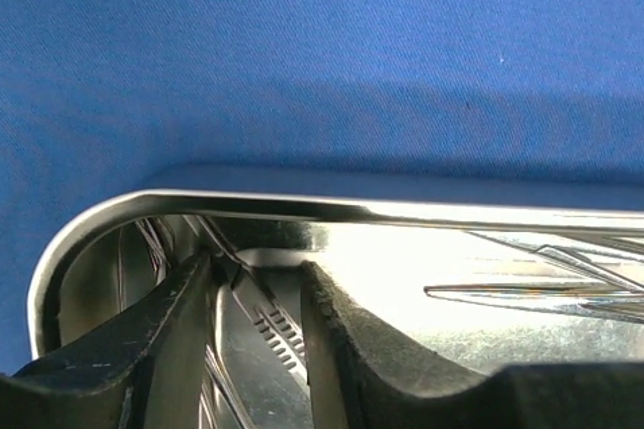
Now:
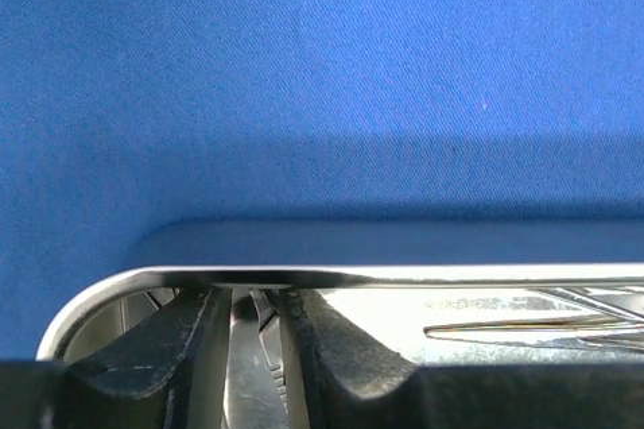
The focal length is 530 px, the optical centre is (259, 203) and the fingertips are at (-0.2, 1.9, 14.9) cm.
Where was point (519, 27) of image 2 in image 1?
out of view
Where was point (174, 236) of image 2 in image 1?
[180, 171]
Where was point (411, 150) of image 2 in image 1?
[424, 103]
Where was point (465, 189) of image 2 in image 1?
[476, 148]
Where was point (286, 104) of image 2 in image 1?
[300, 46]
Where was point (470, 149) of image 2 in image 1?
[484, 105]
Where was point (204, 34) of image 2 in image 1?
out of view
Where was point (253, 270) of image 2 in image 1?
[259, 198]
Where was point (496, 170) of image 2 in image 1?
[509, 129]
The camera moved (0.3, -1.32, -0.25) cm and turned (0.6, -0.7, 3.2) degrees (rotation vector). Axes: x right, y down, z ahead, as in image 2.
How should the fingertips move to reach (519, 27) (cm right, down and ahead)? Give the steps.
Match in image 1: out of view, so can't triangulate
Depth by eye ≈ 13.0 cm
Right of the camera = (x - centre x) * depth / focal length = (519 - 259) * 13.0 / 530 = 6.4 cm
Down from the camera = (y - centre y) * depth / focal length = (27 - 203) * 13.0 / 530 = -4.3 cm
Offset = (right, down, depth) - fingertips = (6.4, -4.3, 13.0) - (-0.2, 1.9, 14.9) = (6.6, -6.2, -1.9) cm
Would the fingertips close on that exact spot? no
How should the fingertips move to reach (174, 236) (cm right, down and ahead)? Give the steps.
Match in image 1: (180, 171)
Lens distortion: small
With the camera's turn undone = (180, 171) rotated by (-0.6, 0.7, -3.2) degrees = (185, 181)
Parallax in y = 181 - 236 = -55 px
Pixels from centre = 181 - 203 = -22 px
Depth = (focal length * move down - pixels from centre * move ahead) / parallax = (530 * (-1.32) - (-22) * (-0.25)) / (-55) = (-699.6 - 5.5) / (-55) = -705.1 / (-55) = 12.8 cm
Right of the camera = (x - centre x) * depth / focal length = (174 - 259) * 12.8 / 530 = -2.1 cm
Down from the camera = (y - centre y) * depth / focal length = (236 - 203) * 12.8 / 530 = 0.8 cm
Offset = (right, down, depth) - fingertips = (-2.1, 0.8, 12.8) - (-0.2, 1.9, 14.9) = (-1.9, -1.1, -2.1) cm
Would the fingertips close on that exact spot? no
